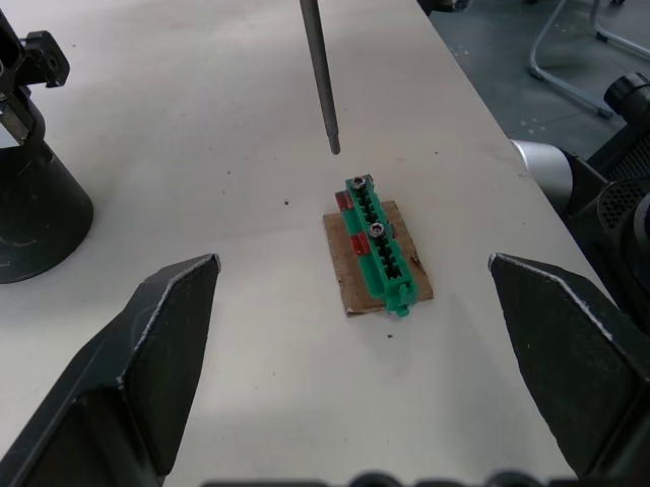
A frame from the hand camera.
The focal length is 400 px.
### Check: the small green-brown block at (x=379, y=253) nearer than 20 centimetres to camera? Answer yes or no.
Yes.

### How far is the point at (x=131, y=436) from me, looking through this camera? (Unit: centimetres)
6.1 centimetres.

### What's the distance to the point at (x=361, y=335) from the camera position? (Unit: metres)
0.122 metres.

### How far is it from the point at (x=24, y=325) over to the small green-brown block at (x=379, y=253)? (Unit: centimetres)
11.9 centimetres.

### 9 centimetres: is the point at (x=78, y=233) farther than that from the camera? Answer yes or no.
Yes.

